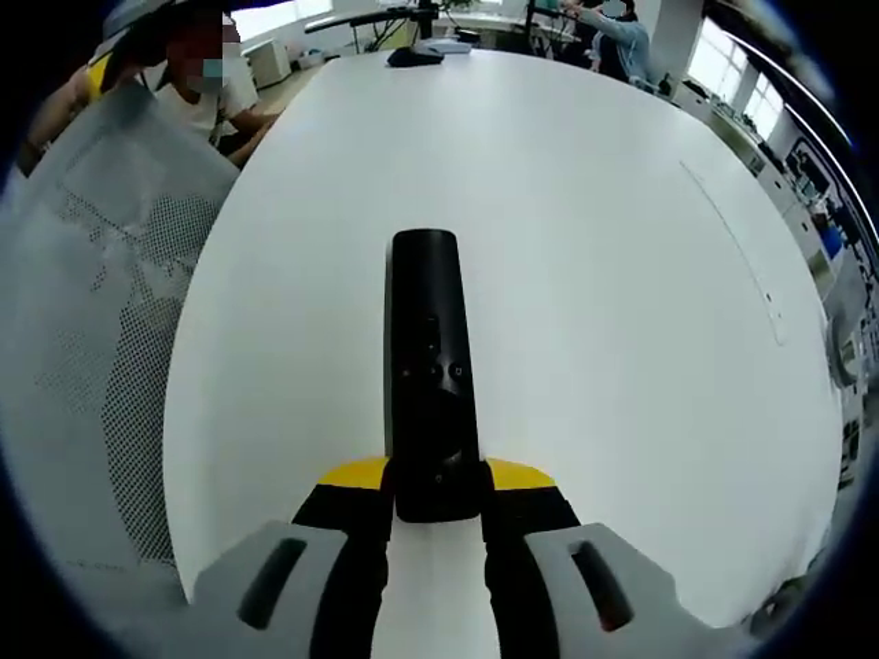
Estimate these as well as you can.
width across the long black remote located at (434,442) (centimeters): 3.5
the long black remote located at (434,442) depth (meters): 0.116
